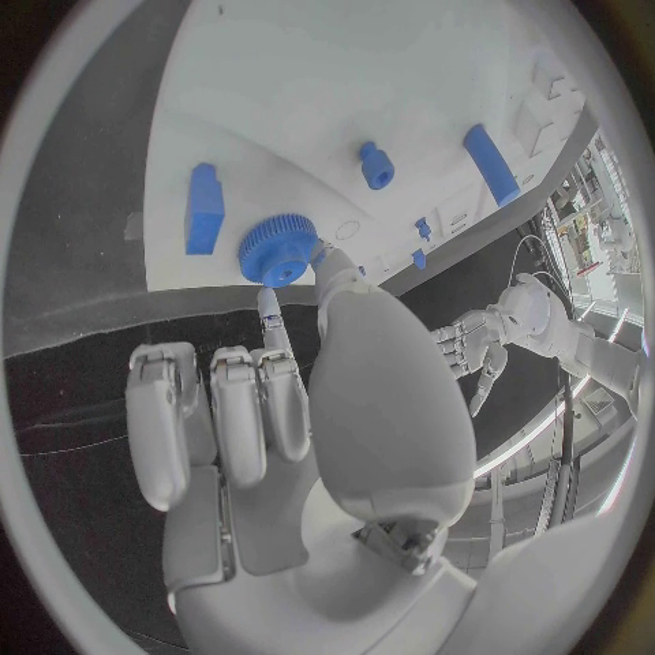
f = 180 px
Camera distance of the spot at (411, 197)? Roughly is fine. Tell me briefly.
Approximately 0.12 metres.
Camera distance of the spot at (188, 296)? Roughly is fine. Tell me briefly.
Approximately 0.15 metres.
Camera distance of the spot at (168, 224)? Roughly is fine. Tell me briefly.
Approximately 0.07 metres.
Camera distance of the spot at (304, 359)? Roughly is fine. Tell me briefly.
Approximately 0.79 metres.
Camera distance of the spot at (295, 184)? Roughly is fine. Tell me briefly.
Approximately 0.09 metres.
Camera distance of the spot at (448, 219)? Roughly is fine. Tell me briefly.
Approximately 0.18 metres.
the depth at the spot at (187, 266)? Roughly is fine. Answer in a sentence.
I'd say 0.11 metres.
